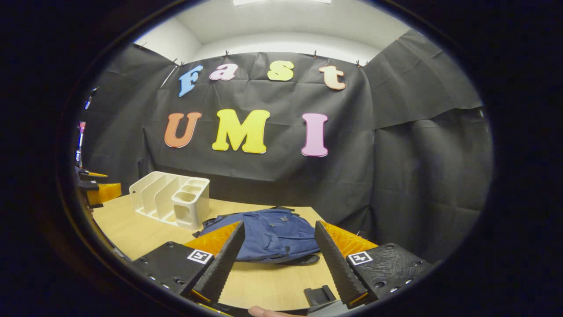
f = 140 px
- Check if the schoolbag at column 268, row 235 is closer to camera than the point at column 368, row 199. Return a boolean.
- true
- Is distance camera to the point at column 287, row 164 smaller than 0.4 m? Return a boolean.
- false
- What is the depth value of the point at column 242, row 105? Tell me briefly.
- 0.849 m, roughly.
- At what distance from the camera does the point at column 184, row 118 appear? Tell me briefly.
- Looks like 0.846 m.
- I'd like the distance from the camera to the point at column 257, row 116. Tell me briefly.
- Depth: 0.856 m.
